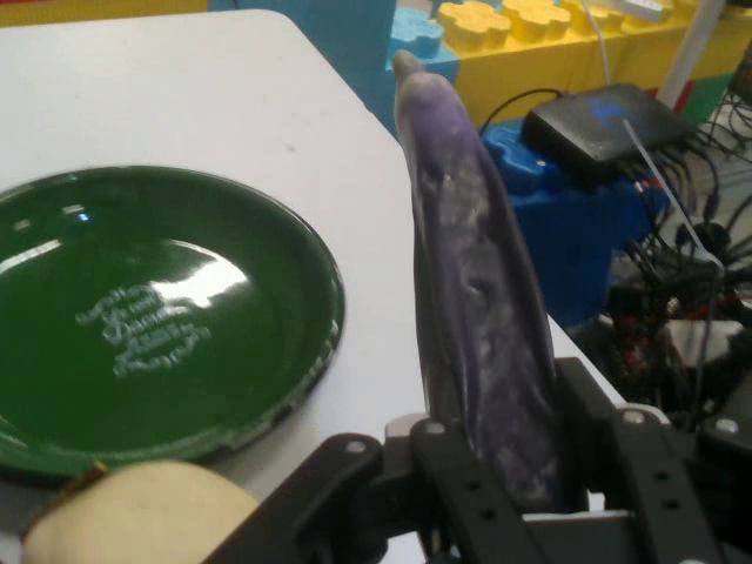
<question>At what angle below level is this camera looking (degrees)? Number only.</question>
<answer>43</answer>
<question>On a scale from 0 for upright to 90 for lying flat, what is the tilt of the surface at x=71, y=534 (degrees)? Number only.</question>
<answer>54</answer>
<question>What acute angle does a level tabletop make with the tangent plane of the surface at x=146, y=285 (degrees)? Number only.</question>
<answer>2</answer>
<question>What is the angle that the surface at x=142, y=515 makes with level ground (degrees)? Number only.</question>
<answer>10</answer>
